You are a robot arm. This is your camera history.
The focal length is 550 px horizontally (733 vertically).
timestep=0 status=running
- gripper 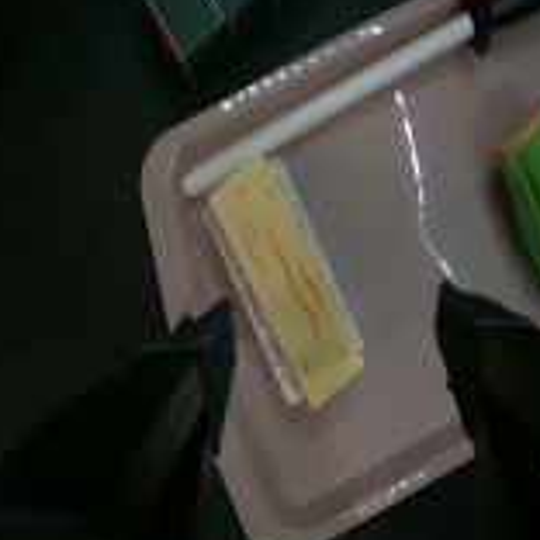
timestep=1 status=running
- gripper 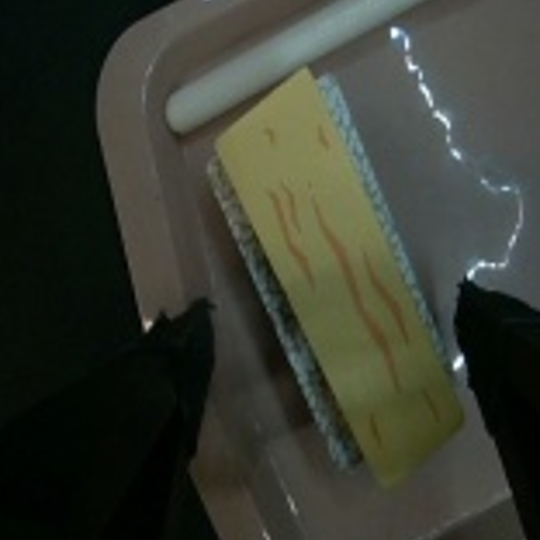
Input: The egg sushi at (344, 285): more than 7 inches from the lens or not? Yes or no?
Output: No
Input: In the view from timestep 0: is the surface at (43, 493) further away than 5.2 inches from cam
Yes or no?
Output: No
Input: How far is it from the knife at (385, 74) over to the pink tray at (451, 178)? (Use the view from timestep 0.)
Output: 1.9 inches
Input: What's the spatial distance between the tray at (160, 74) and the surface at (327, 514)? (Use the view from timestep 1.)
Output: 4.1 inches
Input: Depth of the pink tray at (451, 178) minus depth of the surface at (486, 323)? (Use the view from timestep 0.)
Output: 5.2 inches
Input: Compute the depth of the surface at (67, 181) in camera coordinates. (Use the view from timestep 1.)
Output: 5.9 inches
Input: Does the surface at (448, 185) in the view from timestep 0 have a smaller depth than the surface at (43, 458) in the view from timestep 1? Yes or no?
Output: No
